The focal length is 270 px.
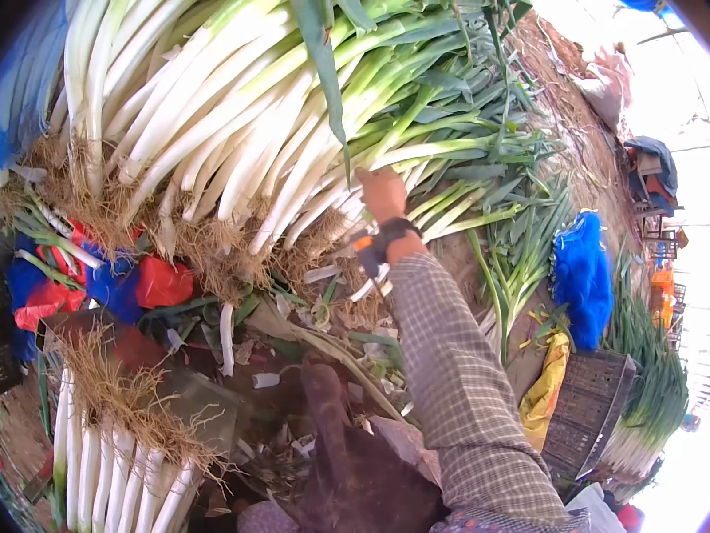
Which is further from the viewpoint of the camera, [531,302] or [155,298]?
[531,302]

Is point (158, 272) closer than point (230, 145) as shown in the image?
No

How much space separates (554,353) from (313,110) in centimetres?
93.4

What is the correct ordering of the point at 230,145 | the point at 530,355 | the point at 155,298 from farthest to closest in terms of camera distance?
1. the point at 530,355
2. the point at 155,298
3. the point at 230,145

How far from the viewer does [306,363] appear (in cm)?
53.8

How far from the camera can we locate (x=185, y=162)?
276mm

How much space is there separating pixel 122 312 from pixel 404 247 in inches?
20.19

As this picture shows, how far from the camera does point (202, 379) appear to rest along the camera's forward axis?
0.344m

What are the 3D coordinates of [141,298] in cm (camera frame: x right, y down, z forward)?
(-38.1, 5.0, 37.6)

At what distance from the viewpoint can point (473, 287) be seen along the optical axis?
2.114ft

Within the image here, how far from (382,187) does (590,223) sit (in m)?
0.927

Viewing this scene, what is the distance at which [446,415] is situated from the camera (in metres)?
0.199

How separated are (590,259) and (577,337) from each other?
0.288 m

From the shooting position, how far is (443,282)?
1.004 ft

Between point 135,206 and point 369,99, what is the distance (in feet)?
1.287

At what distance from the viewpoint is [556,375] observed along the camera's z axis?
62.1cm

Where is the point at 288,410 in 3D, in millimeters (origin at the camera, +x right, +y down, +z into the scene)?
(-154, 328, 550)

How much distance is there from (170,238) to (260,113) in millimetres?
200

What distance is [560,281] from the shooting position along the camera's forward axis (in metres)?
0.694

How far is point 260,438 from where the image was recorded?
0.528 meters

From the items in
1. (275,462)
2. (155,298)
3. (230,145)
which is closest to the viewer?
(230,145)

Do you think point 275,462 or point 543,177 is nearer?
point 275,462

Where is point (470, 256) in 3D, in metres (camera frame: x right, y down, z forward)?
(0.296, -0.027, 0.657)
